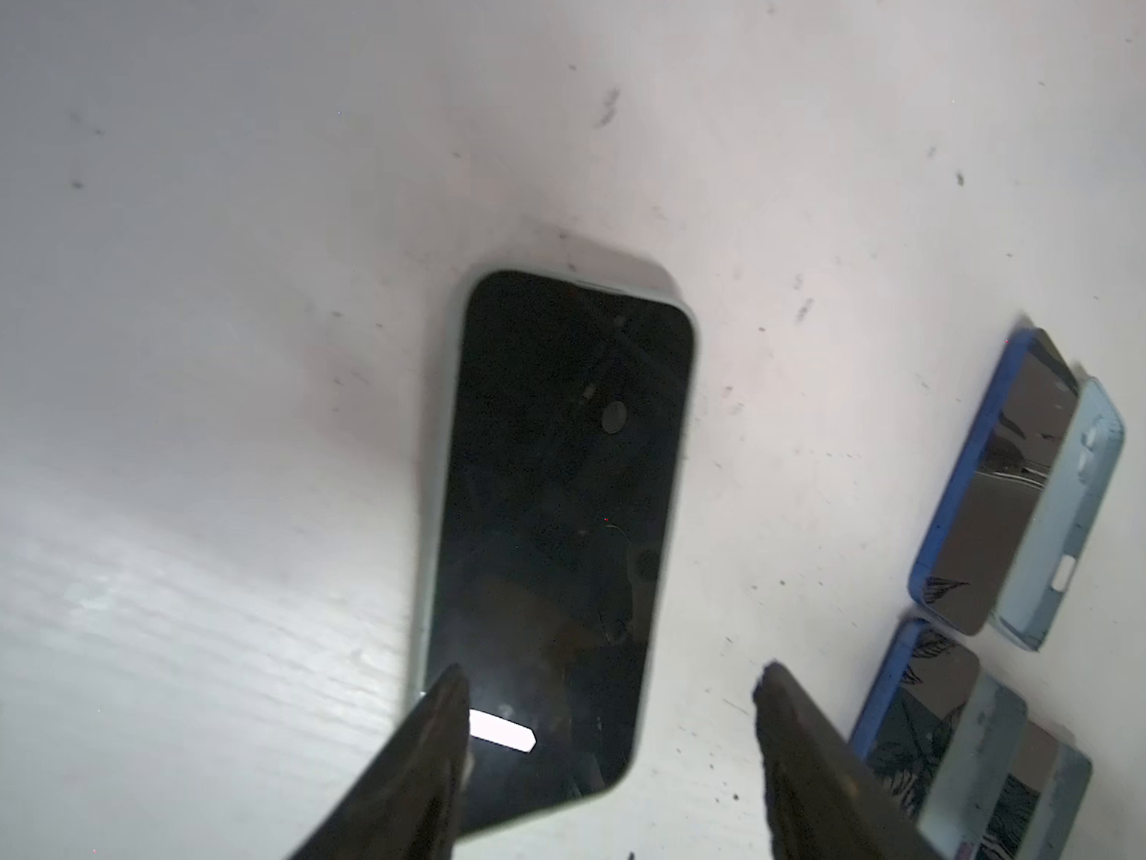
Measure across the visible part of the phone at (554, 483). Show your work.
Physical size ~ 15.1 cm
Endpoints: (505, 821), (584, 282)
Apparent size = sqrt((584 - 505)**2 + (821 - 282)**2) = 545 px
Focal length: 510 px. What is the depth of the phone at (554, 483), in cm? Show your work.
Distance from the camera = focal length * physical size / apparent size = 510 * 15.1 / 545 = 14.1 cm
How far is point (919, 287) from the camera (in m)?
0.22
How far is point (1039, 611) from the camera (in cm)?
31.8
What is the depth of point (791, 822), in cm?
8.0
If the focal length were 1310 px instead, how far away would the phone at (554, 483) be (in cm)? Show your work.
Distance from the camera = focal length * physical size / apparent size = 1310 * 15.1 / 545 = 36.3 cm
